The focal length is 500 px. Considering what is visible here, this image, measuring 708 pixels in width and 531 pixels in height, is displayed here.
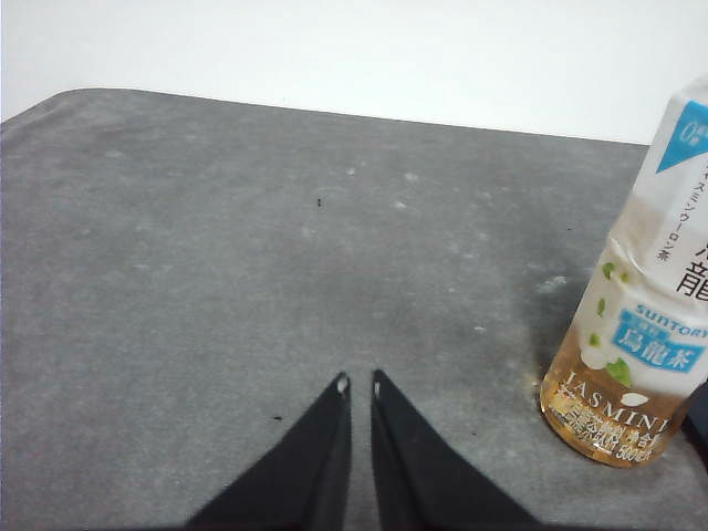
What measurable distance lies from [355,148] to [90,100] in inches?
13.40

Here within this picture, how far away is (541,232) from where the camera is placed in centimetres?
46.2

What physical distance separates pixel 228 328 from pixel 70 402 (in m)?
0.090

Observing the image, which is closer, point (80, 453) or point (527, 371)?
point (80, 453)

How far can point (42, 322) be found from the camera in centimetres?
29.5

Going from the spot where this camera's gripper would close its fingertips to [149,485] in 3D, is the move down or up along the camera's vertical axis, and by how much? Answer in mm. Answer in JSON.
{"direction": "down", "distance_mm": 65}

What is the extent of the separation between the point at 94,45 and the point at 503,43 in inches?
20.55

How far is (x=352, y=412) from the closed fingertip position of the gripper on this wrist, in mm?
149

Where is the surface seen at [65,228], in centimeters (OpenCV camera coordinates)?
(-22.3, -2.9, 38.0)

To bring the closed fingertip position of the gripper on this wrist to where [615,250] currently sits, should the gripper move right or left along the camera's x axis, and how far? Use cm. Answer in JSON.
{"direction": "right", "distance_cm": 10.1}

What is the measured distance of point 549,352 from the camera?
1.055 ft

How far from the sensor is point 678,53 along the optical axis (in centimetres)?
65.8

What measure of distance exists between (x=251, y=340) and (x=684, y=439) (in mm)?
248

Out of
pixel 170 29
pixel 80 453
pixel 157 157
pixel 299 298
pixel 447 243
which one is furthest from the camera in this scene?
pixel 170 29

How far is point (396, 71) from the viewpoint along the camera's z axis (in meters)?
0.665

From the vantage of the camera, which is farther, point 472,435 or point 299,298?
point 299,298

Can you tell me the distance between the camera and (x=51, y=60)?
0.649 meters

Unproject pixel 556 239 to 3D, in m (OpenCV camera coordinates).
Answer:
(0.175, -0.024, 0.452)

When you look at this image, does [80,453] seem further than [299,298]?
No

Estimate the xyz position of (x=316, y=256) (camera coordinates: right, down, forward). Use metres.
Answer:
(-0.035, -0.008, 0.387)

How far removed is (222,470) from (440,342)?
0.494 ft

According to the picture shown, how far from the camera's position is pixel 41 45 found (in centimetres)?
63.9

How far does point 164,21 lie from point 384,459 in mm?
678

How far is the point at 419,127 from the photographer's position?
68.3 centimetres

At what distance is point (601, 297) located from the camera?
0.213 meters

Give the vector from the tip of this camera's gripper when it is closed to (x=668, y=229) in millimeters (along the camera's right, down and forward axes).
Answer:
(111, -43, 62)

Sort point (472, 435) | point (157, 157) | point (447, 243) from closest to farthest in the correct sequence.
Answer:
1. point (472, 435)
2. point (447, 243)
3. point (157, 157)
